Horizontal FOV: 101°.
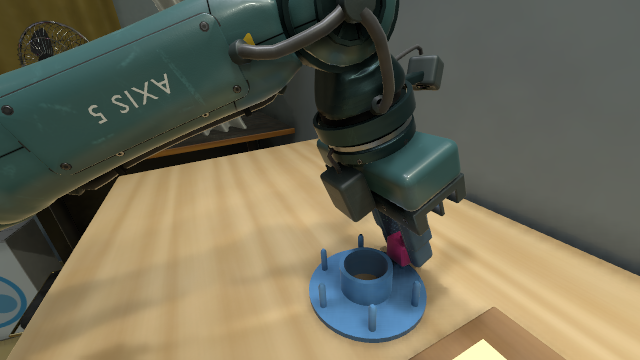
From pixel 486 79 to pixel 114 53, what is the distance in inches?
15.15

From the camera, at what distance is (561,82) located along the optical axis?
27.4 centimetres

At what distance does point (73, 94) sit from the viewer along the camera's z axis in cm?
11.6

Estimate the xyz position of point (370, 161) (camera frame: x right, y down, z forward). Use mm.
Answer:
(33, -12, 172)

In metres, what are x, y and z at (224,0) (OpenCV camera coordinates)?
(-0.043, -0.080, 0.119)

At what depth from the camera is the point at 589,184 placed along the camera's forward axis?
0.273m

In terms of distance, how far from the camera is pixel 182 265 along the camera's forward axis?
0.304 m

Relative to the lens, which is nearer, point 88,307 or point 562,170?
point 88,307

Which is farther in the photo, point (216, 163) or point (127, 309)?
point (216, 163)

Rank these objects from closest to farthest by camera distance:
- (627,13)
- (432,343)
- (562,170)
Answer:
(432,343) → (627,13) → (562,170)

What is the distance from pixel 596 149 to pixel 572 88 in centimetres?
6.5

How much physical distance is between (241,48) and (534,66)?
1.073ft

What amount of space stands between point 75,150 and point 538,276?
0.364 meters

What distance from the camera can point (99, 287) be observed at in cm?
28.0

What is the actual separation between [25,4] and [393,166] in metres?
1.703

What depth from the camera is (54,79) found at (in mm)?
113

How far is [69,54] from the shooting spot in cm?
11.7

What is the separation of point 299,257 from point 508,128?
30.1cm

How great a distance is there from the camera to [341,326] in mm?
214

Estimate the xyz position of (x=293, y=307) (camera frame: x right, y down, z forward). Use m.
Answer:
(-0.024, 0.115, 0.241)

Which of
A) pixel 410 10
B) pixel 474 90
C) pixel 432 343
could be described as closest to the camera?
pixel 432 343

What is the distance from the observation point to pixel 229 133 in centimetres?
100.7

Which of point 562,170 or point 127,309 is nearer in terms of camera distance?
point 127,309
